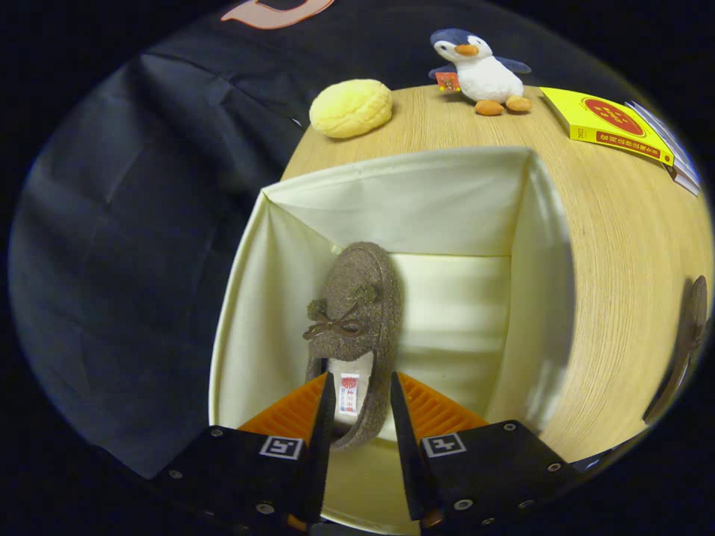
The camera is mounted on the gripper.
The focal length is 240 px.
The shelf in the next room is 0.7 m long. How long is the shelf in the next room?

0.7 m

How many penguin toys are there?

Just one.

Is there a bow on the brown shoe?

Yes, the shoe has a bow on its front.

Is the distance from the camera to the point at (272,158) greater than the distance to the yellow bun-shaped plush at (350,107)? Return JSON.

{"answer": true}

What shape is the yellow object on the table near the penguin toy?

It is a rounded oval, like a bun.

